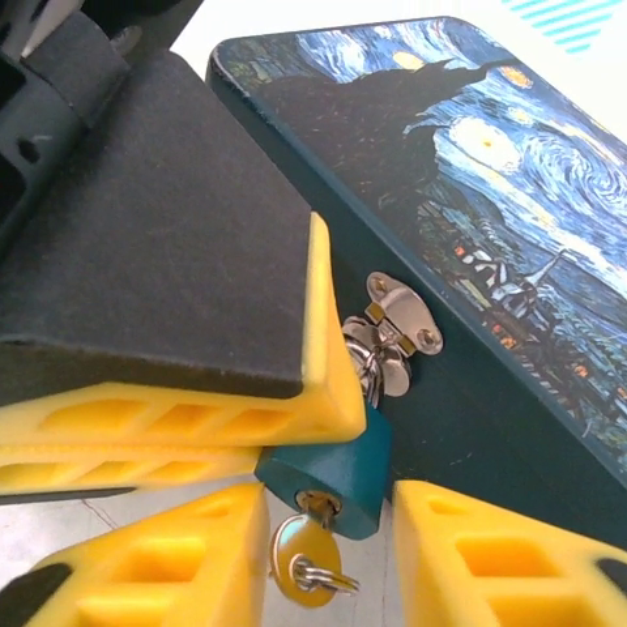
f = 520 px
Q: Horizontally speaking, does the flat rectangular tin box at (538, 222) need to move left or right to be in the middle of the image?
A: left
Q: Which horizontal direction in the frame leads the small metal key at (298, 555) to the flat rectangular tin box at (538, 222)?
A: right
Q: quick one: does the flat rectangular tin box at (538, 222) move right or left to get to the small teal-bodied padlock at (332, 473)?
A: left
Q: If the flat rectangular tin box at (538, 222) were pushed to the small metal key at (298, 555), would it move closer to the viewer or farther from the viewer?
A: closer
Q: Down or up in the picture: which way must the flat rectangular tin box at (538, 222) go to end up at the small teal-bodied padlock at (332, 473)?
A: down
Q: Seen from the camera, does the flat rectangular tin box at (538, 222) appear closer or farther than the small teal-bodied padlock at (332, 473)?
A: farther
